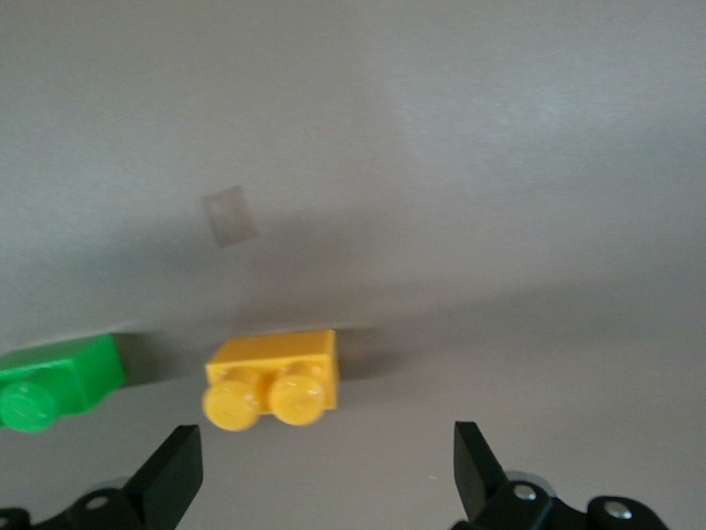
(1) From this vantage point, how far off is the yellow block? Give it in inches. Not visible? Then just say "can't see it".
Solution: 8.3 inches
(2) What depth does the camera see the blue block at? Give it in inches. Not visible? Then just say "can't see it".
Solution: can't see it
